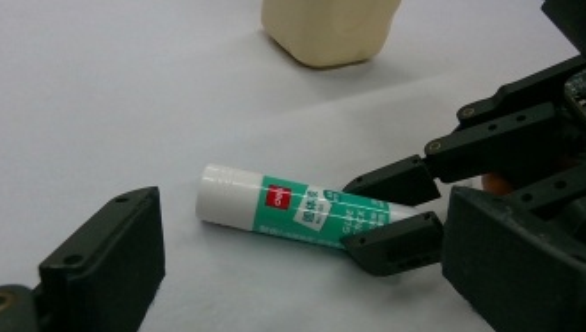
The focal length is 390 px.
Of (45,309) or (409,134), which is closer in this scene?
(45,309)

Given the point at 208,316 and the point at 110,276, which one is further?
the point at 208,316

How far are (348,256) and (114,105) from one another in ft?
0.524

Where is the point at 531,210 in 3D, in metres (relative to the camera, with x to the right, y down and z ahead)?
(0.077, 0.014, 0.127)

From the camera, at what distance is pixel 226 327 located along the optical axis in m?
0.143

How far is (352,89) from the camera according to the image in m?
0.288

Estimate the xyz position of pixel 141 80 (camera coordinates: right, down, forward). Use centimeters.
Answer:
(-9.8, -5.5, 24.7)

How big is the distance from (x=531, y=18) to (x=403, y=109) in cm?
32.0

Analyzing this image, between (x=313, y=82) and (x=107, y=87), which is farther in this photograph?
(x=313, y=82)

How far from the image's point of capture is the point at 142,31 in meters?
0.294

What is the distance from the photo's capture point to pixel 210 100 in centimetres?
24.6

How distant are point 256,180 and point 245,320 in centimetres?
5.8

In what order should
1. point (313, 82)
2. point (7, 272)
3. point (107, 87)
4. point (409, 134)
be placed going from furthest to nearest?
1. point (313, 82)
2. point (409, 134)
3. point (107, 87)
4. point (7, 272)

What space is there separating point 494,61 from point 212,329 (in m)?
0.355

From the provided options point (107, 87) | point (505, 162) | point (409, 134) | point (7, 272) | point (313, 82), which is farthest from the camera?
point (313, 82)

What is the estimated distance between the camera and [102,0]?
31.9 centimetres

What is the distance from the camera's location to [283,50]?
31.3 cm

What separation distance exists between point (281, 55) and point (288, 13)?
0.123 ft

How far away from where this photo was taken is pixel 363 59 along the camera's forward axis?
0.310 m

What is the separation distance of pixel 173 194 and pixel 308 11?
15.5 centimetres

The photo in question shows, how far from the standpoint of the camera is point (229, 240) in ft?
0.564

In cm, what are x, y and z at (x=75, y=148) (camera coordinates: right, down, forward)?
(-11.3, -0.9, 19.4)

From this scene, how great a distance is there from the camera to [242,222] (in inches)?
6.62
